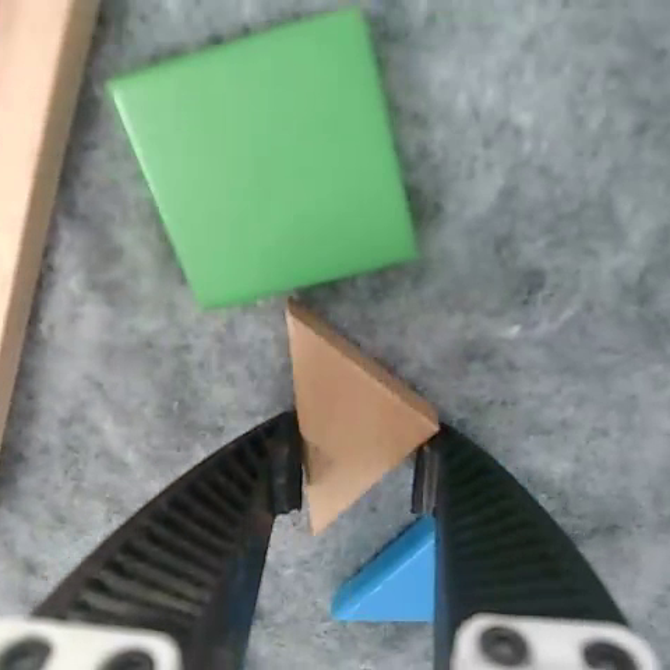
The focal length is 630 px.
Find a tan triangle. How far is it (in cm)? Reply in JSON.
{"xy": [363, 422], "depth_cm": 11.3}
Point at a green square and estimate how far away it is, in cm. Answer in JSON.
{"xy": [261, 140], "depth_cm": 9.2}
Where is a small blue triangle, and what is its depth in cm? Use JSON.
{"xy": [391, 589], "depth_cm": 13.0}
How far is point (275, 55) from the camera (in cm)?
8.7
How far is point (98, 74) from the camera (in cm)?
9.4
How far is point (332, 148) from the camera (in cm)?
9.3
